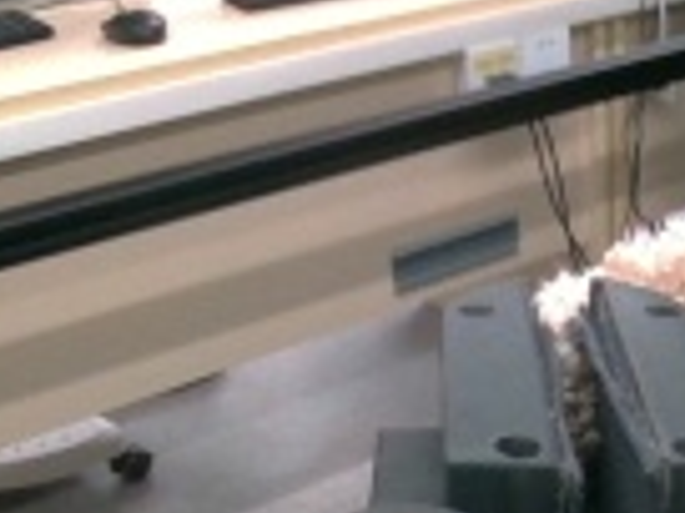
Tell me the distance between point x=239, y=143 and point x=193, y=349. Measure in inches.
11.2 in
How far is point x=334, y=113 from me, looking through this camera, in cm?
136.3 cm
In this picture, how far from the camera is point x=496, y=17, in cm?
142.1 cm
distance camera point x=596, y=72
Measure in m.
1.140 m
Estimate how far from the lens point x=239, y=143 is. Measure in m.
1.317 m
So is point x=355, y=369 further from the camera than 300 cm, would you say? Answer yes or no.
No
